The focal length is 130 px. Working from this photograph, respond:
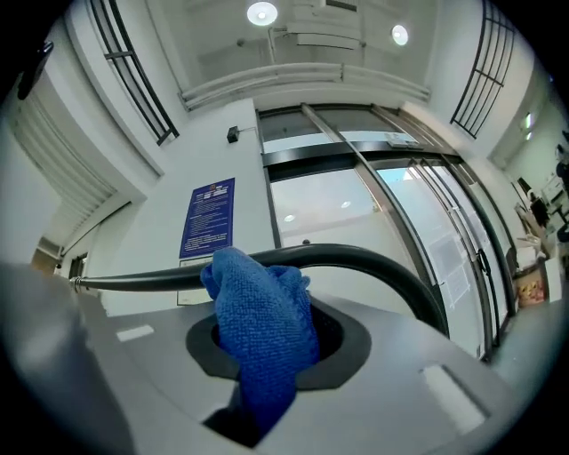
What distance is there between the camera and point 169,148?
4.224ft

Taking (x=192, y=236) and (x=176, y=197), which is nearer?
(x=192, y=236)

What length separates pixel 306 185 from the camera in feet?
3.854

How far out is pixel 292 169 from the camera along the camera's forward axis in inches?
48.01

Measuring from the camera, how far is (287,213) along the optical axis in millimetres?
1044

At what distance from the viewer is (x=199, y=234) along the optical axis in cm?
60.1

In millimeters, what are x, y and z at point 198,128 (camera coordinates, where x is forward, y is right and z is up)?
(1419, -1167, 1331)

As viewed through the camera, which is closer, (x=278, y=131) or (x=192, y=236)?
(x=192, y=236)

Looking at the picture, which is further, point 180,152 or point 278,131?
point 278,131

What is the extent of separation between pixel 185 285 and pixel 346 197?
1.176 meters

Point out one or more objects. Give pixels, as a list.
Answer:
- blue cloth (261, 319)

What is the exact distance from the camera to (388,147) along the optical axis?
1.173 meters

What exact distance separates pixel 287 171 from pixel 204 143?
2.926 ft

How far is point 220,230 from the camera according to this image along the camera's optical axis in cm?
59.6

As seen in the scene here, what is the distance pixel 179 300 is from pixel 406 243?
138.5 cm

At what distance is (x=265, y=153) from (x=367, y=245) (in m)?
1.223

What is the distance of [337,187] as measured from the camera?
112.6 cm

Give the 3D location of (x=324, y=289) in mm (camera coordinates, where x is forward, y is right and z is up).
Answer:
(728, 234, -374)
